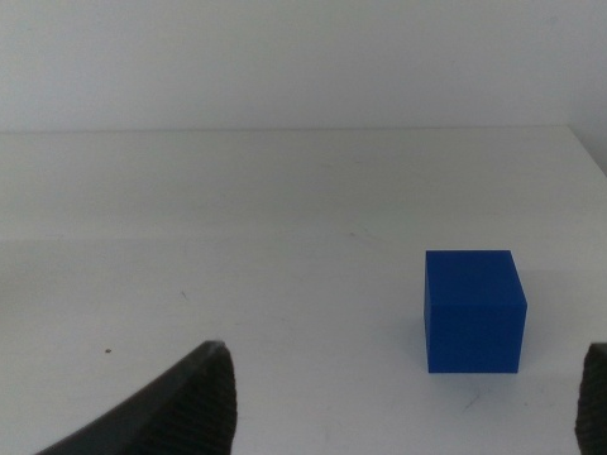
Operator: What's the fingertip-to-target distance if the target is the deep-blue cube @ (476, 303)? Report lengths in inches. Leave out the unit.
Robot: 7.2
